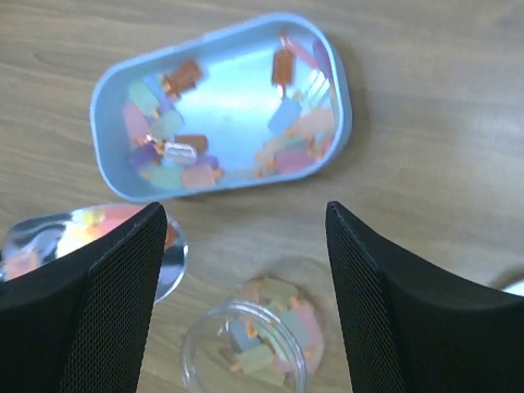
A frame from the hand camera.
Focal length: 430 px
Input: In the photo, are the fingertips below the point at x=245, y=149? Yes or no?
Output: yes
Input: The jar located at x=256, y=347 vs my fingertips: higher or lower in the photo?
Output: lower
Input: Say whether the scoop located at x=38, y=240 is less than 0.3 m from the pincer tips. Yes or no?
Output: yes
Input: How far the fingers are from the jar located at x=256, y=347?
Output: 215 mm
